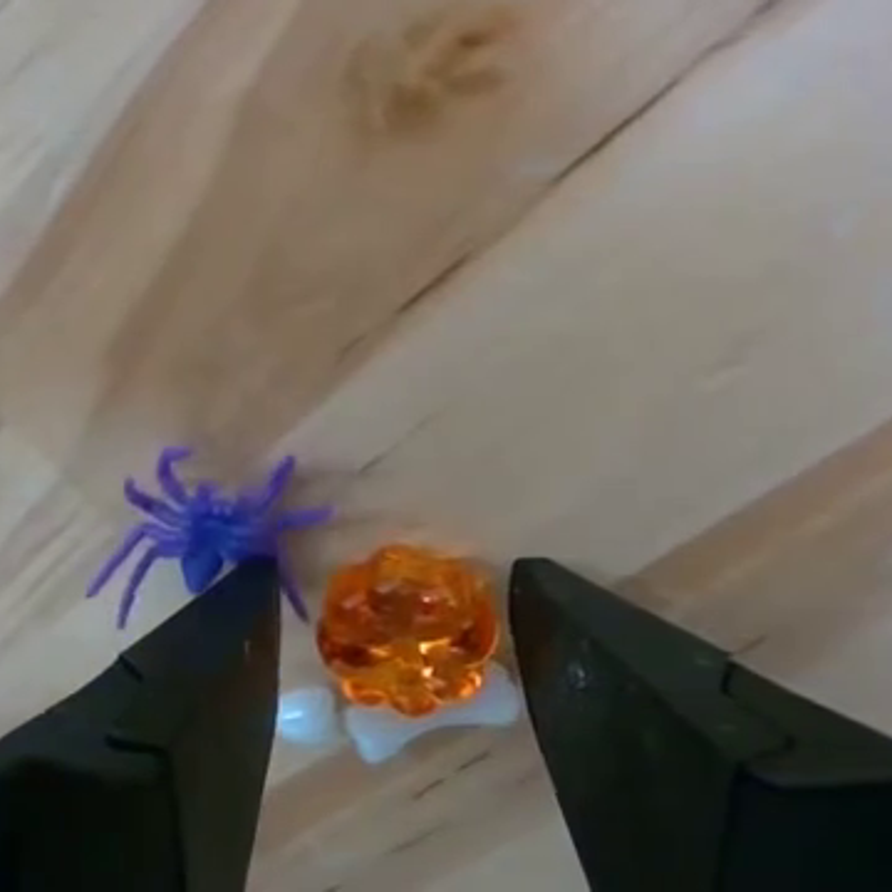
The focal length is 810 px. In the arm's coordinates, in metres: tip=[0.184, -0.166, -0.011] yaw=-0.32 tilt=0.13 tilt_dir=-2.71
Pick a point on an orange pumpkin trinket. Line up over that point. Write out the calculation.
Orange pumpkin trinket: pixel (405, 628)
Spot straight below the gripper: (403, 593)
Gap right in the image ≈ 0.000 m
Gap up in the image ≈ -0.004 m
Image right, in the arm's axes = (cos(yaw), sin(yaw)) = (cos(-0.32), sin(-0.32)) = (0.949, -0.315)
Image up, in the arm's axes = (-sin(yaw), cos(yaw)) = (0.315, 0.949)
Move = gap right × image right + gap up × image up = 0.000 × (0.949, -0.315) + (-0.004) × (0.315, 0.949) = (-0.001, -0.004) m
Target = tip + move = (0.184, -0.166) + (-0.001, -0.004) = (0.183, -0.170) m
Length of the move = √((-0.001)² + (-0.004)²) = 0.004 m
Lined up before moving (within 0.02 m)? 0.004 < 0.02, so yes
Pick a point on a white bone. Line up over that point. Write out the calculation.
White bone: pixel (382, 722)
Spot straight below the gripper: (403, 593)
Gap right in the image ≈ -0.002 m
Gap up in the image ≈ -0.023 m
Image right, in the arm's axes = (cos(yaw), sin(yaw)) = (cos(-0.32), sin(-0.32)) = (0.949, -0.315)
Image up, in the arm's axes = (-sin(yaw), cos(yaw)) = (0.315, 0.949)
Move = gap right × image right + gap up × image up = -0.002 × (0.949, -0.315) + (-0.023) × (0.315, 0.949) = (-0.009, -0.021) m
Target = tip + move = (0.184, -0.166) + (-0.009, -0.021) = (0.175, -0.187) m
Length of the move = √((-0.009)² + (-0.021)²) = 0.023 m
Lined up before moving (within 0.02 m)? 0.023 ≥ 0.02, so no
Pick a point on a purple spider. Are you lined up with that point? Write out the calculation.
Purple spider: pixel (194, 531)
Spot straight below the gripper: (403, 593)
Gap right in the image ≈ -0.029 m
Gap up in the image ≈ 0.006 m
Image right, in the arm's axes = (cos(yaw), sin(yaw)) = (cos(-0.32), sin(-0.32)) = (0.949, -0.315)
Image up, in the arm's axes = (-sin(yaw), cos(yaw)) = (0.315, 0.949)
Move = gap right × image right + gap up × image up = -0.029 × (0.949, -0.315) + 0.006 × (0.315, 0.949) = (-0.026, 0.015) m
Target = tip + move = (0.184, -0.166) + (-0.026, 0.015) = (0.158, -0.151) m
Length of the move = √((-0.026)² + 0.015²) = 0.030 m
Lined up (within 0.02 m)? 0.030 ≥ 0.02, so no
